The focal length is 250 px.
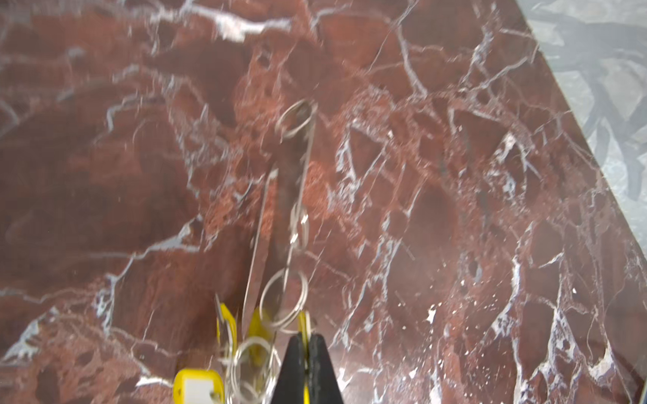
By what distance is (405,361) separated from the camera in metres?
0.23

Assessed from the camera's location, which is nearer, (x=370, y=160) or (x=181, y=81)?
(x=181, y=81)

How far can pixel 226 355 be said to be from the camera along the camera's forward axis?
0.17 meters

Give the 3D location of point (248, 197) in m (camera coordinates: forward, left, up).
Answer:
(0.190, 0.057, 0.003)

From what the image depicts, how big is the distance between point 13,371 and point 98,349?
0.04 m

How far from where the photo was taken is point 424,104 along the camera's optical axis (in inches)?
11.28

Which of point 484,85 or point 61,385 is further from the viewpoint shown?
point 484,85

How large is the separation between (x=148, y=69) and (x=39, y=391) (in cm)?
19.1

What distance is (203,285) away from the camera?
0.17 meters

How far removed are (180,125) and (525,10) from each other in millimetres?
577

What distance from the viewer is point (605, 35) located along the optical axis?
0.41 meters

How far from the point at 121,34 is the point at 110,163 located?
3.42 inches

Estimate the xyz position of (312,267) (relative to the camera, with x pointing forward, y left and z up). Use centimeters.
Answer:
(20.3, 0.9, -4.9)

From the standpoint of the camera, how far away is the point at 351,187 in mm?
230

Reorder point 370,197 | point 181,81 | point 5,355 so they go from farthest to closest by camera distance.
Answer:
point 370,197, point 181,81, point 5,355

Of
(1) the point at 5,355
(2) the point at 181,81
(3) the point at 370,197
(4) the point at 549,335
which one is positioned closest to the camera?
(1) the point at 5,355

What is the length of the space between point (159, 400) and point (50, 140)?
0.530ft

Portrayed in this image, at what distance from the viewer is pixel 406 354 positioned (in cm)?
22.7

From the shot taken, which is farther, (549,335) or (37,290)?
(549,335)

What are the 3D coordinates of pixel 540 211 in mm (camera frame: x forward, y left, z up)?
(345, -276, -11)

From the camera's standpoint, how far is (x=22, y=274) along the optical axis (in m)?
0.13

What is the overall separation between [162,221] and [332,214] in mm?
127

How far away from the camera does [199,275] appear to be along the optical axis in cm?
16.8
